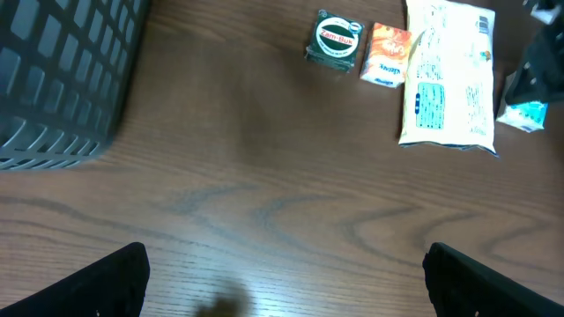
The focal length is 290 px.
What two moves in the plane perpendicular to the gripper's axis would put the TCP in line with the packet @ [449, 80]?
right 21.1 cm; up 0.3 cm
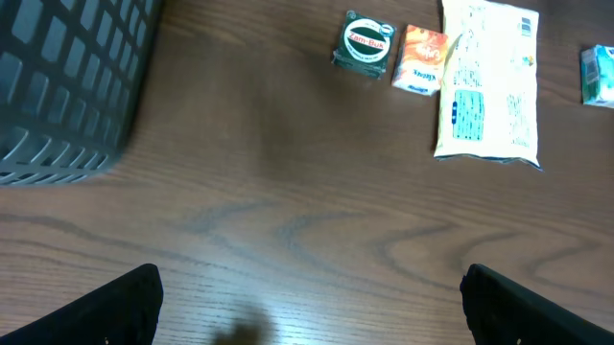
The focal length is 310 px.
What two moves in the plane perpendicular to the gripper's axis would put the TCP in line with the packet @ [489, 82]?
right 21.2 cm; up 0.8 cm
